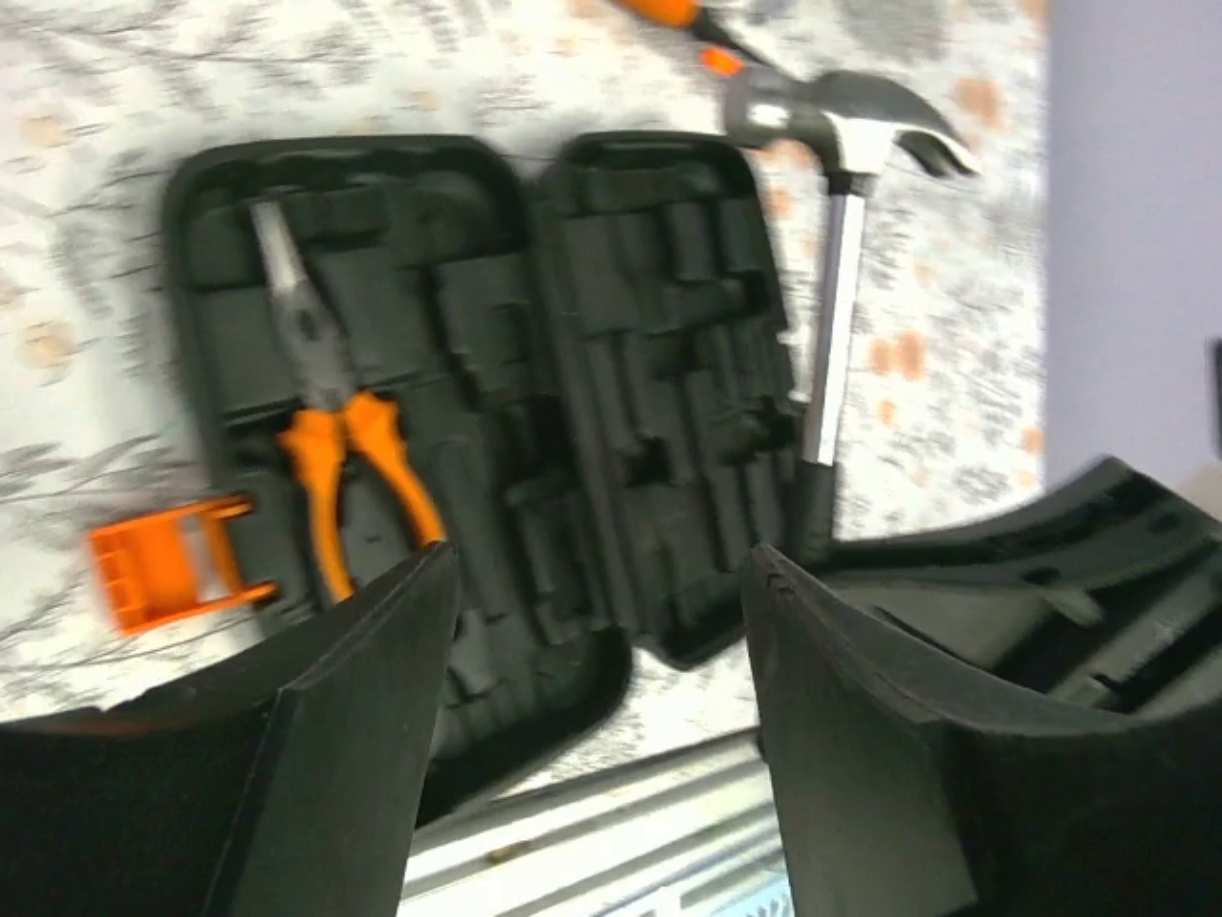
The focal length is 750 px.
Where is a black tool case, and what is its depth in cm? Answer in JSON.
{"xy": [566, 333], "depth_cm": 31.7}
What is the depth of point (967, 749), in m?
0.058
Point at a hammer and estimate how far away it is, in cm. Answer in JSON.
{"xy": [850, 115], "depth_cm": 18.5}
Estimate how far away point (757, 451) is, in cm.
41.5
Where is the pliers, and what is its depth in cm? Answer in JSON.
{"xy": [340, 415], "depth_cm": 26.4}
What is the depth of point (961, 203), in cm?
60.5
